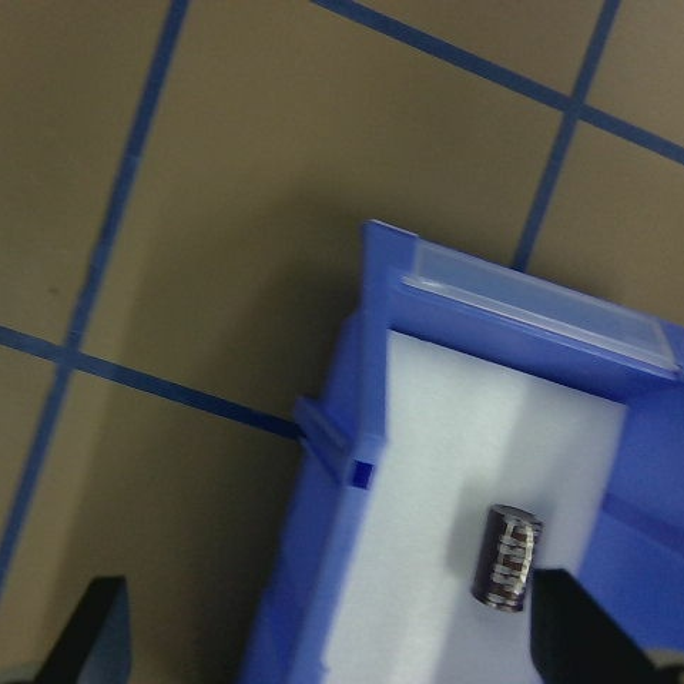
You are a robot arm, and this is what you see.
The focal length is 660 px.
Does the blue bin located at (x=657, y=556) sit on the left-hand side of the gripper in this picture? (yes/no) no
How much further along its pointing direction must the tool tip go to reach the level of the blue bin, in cm? around 18.4 cm
